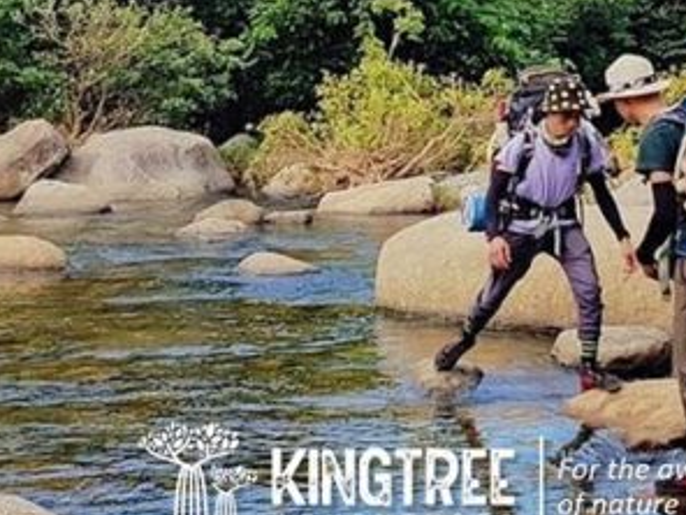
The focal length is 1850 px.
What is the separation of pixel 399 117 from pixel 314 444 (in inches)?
672

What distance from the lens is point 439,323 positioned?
1290cm

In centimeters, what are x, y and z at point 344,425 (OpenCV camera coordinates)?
(1, 84, 934)

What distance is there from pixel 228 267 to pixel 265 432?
7.56 m

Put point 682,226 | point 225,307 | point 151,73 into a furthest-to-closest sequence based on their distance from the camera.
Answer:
point 151,73 → point 225,307 → point 682,226

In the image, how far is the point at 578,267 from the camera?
957cm

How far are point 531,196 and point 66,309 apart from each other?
5.58 metres

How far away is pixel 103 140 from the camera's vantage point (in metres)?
26.0

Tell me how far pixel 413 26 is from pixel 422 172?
5435 millimetres

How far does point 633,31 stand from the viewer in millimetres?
37856

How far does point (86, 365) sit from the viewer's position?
1149 centimetres

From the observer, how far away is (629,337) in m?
10.7

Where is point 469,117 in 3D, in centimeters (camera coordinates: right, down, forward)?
(180, -200, 2624)

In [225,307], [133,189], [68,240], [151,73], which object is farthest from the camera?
[151,73]

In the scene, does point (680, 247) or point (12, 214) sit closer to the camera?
point (680, 247)

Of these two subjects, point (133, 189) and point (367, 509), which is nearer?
point (367, 509)

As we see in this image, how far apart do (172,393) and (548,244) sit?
91.9 inches

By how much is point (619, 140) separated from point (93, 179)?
709 cm

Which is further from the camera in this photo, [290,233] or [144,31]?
[144,31]

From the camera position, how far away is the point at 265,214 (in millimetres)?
21970

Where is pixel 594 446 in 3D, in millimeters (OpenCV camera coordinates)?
(1170, 880, 8573)

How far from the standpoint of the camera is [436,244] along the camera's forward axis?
44.5 ft

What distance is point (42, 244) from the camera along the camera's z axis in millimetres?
16999
